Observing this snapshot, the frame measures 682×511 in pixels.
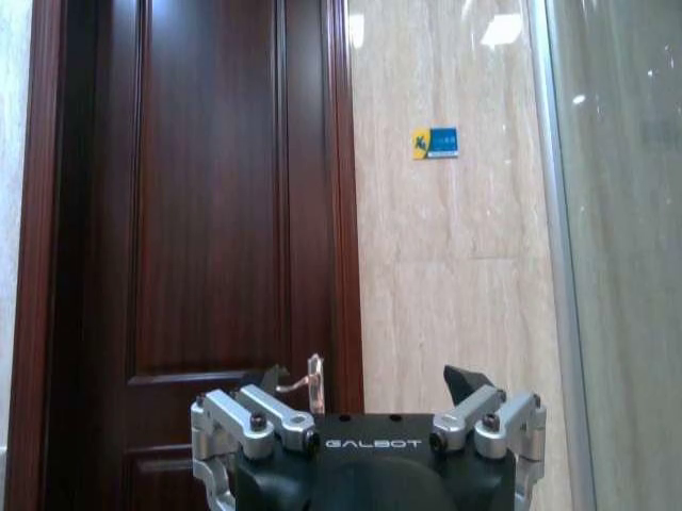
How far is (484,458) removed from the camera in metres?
0.12

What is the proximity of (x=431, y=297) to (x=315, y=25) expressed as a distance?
684 millimetres

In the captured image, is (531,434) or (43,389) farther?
(43,389)

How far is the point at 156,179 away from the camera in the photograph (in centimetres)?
97.5

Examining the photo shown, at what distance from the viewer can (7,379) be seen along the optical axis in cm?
81.6

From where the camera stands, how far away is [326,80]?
3.007 ft

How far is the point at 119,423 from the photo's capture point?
90.9 cm

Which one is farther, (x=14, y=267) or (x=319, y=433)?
(x=14, y=267)

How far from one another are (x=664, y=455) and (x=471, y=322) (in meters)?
0.47

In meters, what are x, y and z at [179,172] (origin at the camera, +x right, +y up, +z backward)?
(-0.466, 0.185, -0.978)

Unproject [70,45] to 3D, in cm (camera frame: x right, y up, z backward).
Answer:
(-73.0, 43.0, -92.1)

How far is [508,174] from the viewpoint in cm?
89.8

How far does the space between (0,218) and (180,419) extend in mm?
581

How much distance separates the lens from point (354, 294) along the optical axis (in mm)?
838

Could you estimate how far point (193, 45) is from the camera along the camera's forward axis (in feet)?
3.33

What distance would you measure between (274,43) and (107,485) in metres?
1.02

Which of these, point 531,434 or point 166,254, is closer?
point 531,434

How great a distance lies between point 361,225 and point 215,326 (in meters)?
0.45

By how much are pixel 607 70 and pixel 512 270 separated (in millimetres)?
454

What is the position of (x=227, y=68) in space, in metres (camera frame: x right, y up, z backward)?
(-0.341, 0.419, -1.009)

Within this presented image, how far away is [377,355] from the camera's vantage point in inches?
33.35
